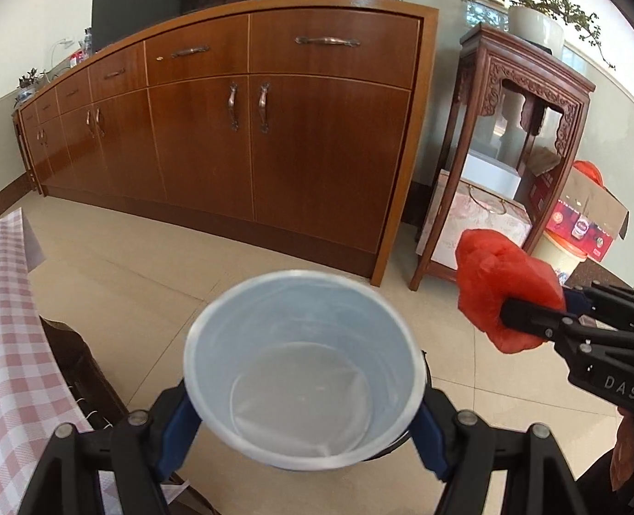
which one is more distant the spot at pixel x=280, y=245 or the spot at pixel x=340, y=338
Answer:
the spot at pixel x=280, y=245
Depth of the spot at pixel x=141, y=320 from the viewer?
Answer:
659 mm
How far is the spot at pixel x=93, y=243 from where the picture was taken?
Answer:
907 mm
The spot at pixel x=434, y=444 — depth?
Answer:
64 mm
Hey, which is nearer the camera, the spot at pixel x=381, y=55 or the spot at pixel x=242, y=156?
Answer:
the spot at pixel x=381, y=55
